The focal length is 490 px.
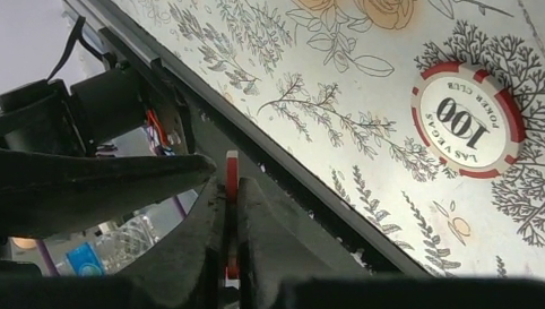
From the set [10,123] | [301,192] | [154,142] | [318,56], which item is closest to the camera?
[318,56]

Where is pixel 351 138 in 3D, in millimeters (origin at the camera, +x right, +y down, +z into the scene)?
(35, -7, 223)

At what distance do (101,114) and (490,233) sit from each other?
0.352 m

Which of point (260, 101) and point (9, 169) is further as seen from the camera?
point (260, 101)

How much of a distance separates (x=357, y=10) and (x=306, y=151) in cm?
9.6

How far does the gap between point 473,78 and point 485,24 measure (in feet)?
0.054

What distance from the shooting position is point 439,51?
15.9 centimetres

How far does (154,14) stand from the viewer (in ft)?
1.215

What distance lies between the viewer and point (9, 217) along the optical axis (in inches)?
5.46

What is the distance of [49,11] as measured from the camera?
2.216 feet

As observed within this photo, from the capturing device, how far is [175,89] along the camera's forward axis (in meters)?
0.394

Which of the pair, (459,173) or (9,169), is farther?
(459,173)

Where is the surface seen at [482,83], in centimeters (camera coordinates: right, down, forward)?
(6.2, -2.1, 14.8)

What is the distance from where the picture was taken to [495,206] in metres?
0.170

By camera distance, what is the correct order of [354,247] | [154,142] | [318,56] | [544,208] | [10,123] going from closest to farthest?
[544,208] < [318,56] < [354,247] < [10,123] < [154,142]

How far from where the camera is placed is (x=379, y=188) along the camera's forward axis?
8.76 inches

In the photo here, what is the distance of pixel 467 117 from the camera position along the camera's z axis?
15.9 cm

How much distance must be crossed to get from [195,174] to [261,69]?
0.394 feet

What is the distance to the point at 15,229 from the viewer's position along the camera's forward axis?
0.479 ft

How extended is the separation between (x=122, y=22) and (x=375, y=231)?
1.106ft

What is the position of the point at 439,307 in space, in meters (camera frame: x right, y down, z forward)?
(0.011, 0.010, 0.033)

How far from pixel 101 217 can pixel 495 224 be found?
134mm
